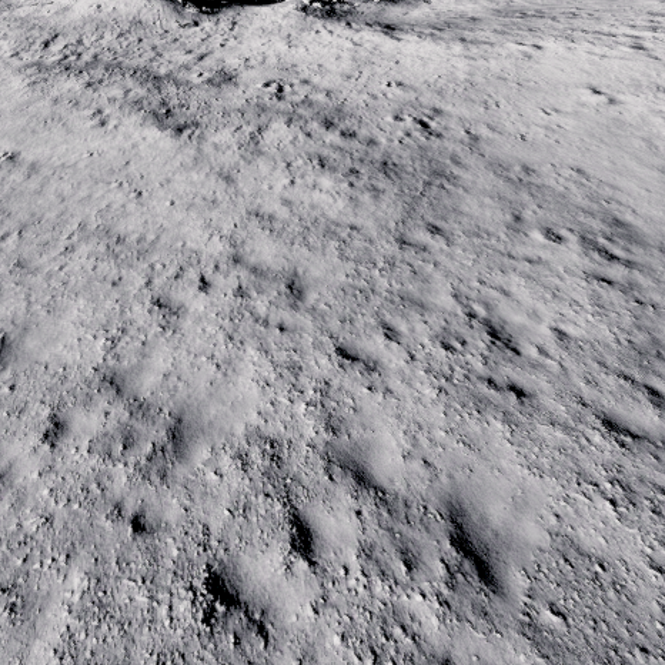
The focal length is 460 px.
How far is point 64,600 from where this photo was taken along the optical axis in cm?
498

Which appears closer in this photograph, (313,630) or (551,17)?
(313,630)

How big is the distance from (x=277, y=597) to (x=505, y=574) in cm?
253

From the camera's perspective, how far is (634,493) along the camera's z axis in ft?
20.7

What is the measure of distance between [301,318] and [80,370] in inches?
161

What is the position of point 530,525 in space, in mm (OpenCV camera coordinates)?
(2336, 2289, 5924)

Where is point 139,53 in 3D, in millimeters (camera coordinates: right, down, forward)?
(-12580, -18169, 27367)

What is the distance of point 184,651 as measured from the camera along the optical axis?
4.70m

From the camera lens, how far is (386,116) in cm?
1757

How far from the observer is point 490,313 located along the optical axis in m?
9.18

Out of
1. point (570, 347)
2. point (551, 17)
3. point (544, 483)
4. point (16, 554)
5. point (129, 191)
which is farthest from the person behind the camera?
point (551, 17)

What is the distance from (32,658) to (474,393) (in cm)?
645

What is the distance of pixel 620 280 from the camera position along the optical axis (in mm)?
9991

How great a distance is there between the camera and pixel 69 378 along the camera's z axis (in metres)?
7.57

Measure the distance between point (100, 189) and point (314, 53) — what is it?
18410 millimetres

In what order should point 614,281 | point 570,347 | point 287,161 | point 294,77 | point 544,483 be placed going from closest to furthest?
point 544,483 → point 570,347 → point 614,281 → point 287,161 → point 294,77

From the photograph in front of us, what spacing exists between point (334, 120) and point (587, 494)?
15.4m

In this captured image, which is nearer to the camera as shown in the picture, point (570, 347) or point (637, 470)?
point (637, 470)

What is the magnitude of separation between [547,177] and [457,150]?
298 centimetres

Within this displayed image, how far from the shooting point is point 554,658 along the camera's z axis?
16.0ft

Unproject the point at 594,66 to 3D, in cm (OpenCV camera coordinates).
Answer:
(1235, -1272, 2202)

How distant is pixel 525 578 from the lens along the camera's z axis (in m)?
5.44

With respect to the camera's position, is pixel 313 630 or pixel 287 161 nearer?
pixel 313 630
